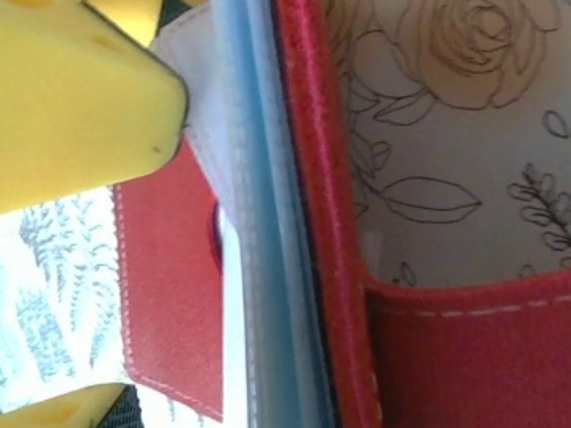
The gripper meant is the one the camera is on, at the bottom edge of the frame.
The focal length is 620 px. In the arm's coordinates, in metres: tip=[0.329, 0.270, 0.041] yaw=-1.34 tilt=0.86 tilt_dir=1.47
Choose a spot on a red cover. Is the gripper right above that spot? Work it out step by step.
Red cover: pixel (170, 269)
Spot straight below the gripper: (434, 345)
Offset right in the image ≈ -0.076 m
Offset up in the image ≈ -0.002 m
Image right, in the arm's axes = (cos(yaw), sin(yaw)) = (cos(-1.34), sin(-1.34)) = (0.229, -0.973)
Image up, in the arm's axes = (-sin(yaw), cos(yaw)) = (0.973, 0.229)
Move = offset right × image right + offset up × image up = -0.076 × (0.229, -0.973) + (-0.002) × (0.973, 0.229) = (-0.019, 0.073) m
New position = tip + move = (0.329, 0.270) + (-0.019, 0.073) = (0.310, 0.343) m
Length of the move = √((-0.019)² + 0.073²) = 0.075 m
Lined up (within 0.02 m)? 0.075 ≥ 0.02, so no
